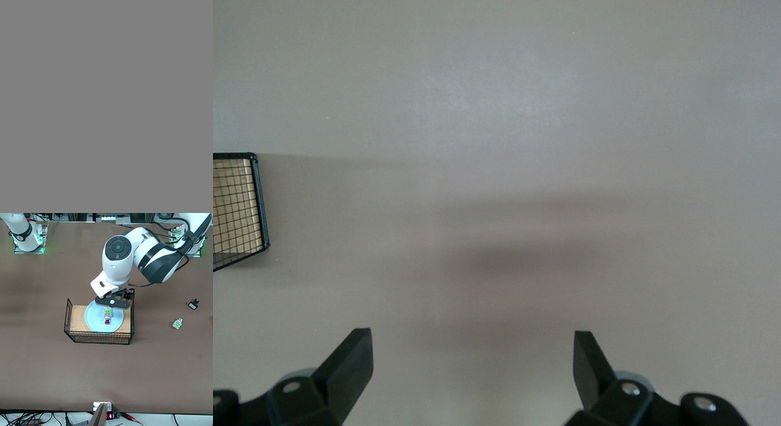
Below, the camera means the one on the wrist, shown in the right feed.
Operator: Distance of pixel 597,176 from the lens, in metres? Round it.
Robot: 0.53 m or so.
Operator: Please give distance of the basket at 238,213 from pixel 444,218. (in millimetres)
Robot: 321 mm
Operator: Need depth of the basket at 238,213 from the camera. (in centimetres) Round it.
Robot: Estimated at 53 cm.
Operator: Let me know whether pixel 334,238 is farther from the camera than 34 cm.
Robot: yes
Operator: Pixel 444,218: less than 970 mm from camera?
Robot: yes
